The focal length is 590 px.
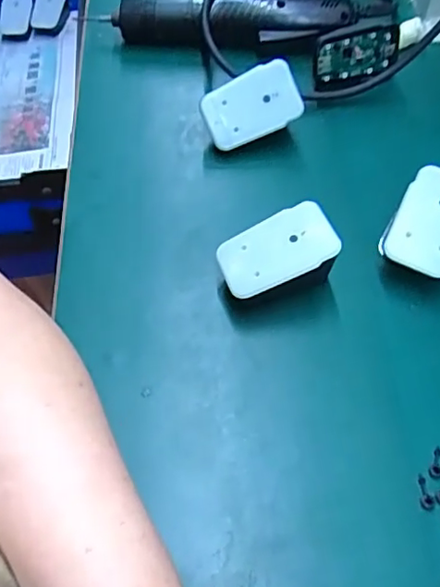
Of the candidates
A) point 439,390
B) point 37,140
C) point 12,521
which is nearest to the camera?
point 12,521

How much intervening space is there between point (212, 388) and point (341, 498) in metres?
0.090

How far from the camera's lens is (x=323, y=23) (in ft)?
1.583

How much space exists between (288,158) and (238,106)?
0.169ft

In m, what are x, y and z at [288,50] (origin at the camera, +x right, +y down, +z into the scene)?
(0.057, -0.203, 0.493)

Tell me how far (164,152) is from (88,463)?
0.274 meters

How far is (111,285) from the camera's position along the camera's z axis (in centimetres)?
37.5

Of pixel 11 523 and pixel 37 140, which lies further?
pixel 37 140

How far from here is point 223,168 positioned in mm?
438

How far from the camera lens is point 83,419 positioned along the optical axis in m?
0.243

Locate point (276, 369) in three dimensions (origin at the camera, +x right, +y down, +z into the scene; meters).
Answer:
(0.033, 0.044, 0.348)

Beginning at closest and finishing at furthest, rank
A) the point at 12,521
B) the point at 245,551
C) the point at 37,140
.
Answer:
the point at 12,521 < the point at 245,551 < the point at 37,140

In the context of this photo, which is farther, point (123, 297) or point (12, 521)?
point (123, 297)

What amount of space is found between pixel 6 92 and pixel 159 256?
53.7 centimetres

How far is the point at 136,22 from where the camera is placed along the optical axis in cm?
50.0

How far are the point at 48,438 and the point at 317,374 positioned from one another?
17.0 cm

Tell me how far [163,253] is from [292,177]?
0.111 m

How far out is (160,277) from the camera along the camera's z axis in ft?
1.243

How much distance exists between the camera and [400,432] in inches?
12.82

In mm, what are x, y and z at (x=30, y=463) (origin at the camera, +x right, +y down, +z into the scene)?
(-73, 65, 226)

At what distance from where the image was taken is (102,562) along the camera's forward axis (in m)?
0.202

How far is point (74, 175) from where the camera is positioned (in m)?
0.429

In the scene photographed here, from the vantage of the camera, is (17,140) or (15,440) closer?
(15,440)
